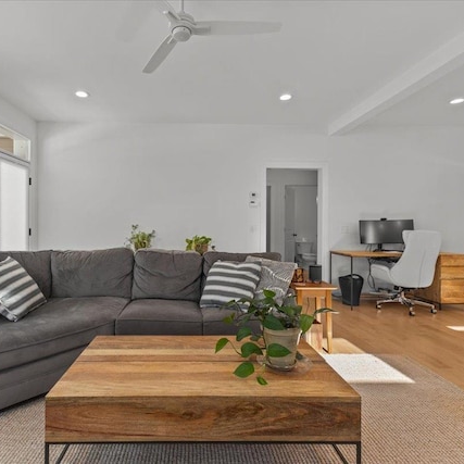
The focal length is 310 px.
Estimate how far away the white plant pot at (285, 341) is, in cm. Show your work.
Endpoints: (282, 330), (282, 370)
Actual size ≈ 17.5 cm
Apparent size = 370 - 330 = 40 px
Distance from the camera = focal length × actual size / apparent size = 310 × 17.5 / 40 = 135.6 cm
